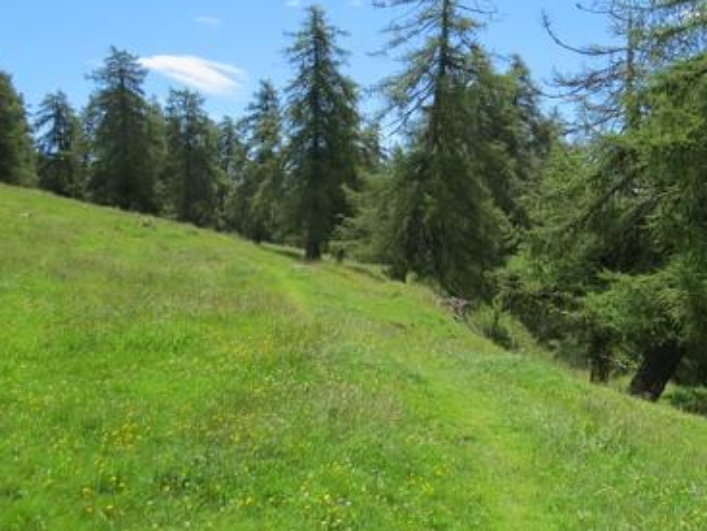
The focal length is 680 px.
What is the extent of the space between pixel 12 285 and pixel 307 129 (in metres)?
27.4

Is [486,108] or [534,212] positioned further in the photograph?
[486,108]

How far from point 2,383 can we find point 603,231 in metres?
14.9

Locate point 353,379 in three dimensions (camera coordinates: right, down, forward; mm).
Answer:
(11, 2022, 12446)

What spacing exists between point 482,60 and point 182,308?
76.1 ft

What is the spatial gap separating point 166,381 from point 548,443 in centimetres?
609

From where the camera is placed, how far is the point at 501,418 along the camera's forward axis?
1214 cm

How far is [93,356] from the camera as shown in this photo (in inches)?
462

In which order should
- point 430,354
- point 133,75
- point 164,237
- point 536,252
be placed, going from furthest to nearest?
1. point 133,75
2. point 164,237
3. point 536,252
4. point 430,354

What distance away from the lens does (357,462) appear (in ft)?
30.0

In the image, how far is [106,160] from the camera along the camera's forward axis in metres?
60.0

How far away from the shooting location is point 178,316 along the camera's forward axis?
1479 cm

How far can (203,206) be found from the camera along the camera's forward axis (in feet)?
235

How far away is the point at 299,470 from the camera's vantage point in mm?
8768

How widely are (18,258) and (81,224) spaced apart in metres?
12.0

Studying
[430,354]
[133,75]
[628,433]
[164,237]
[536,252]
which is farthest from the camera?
[133,75]

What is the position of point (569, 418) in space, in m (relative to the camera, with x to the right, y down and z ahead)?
(3.77, 2.63, 12.02)

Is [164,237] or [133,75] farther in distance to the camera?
[133,75]

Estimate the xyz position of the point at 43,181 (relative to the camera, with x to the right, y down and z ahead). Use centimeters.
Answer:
(-3404, -938, 7477)

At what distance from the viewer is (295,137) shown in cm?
4155

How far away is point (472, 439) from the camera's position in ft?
35.9

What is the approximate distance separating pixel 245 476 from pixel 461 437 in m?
3.78

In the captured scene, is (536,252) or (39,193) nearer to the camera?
(536,252)
